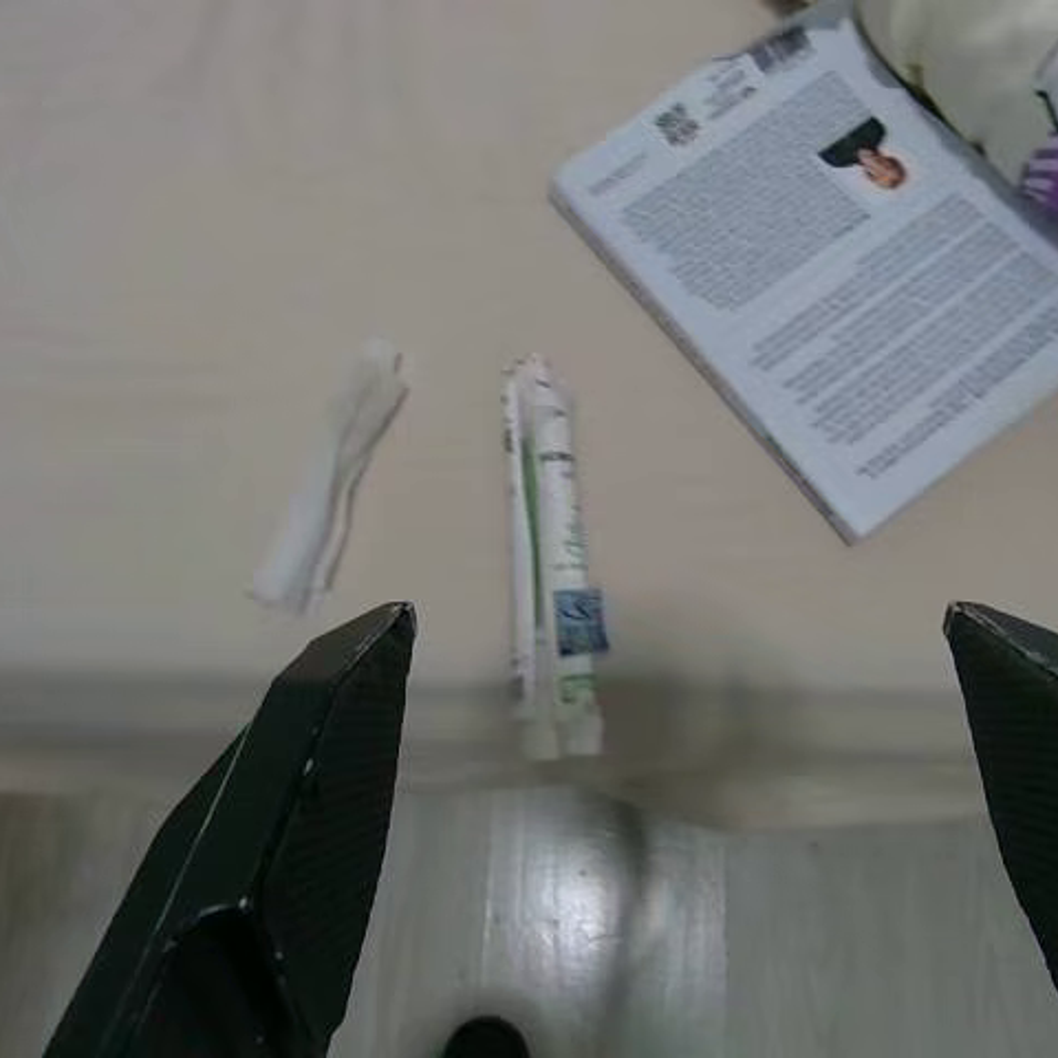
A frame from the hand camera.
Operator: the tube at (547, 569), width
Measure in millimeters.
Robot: 28
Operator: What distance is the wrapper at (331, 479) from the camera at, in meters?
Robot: 0.356
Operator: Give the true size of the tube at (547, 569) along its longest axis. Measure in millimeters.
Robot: 152
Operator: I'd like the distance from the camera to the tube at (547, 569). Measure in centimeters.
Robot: 33.4
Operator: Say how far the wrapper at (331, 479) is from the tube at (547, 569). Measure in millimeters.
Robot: 97
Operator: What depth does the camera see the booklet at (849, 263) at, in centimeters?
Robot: 36.4
